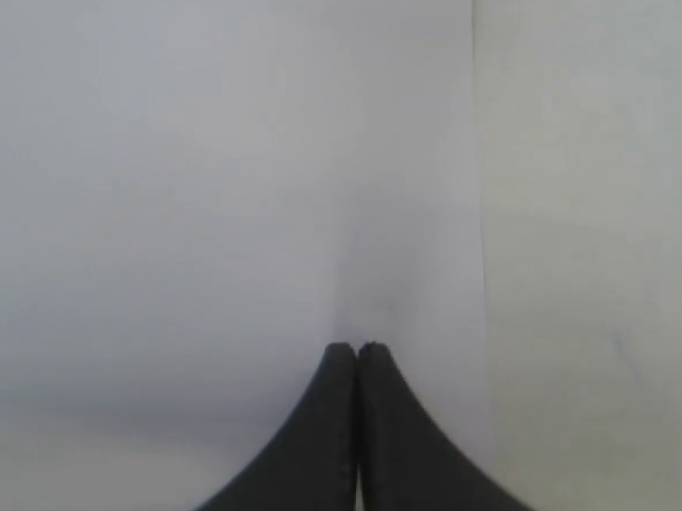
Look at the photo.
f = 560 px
**For this image, determine the depth of the surface at (x=45, y=46).**
Around 130 millimetres.

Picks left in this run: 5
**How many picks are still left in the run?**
5 picks

**Let me know the depth of the spot at (x=214, y=156).**
Around 131 millimetres.

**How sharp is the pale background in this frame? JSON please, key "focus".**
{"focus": "blurry"}

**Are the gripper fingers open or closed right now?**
They look closed or almost closed, with just a thin gap between them.

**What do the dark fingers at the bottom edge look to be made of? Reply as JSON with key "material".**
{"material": "black plastic or rubber"}

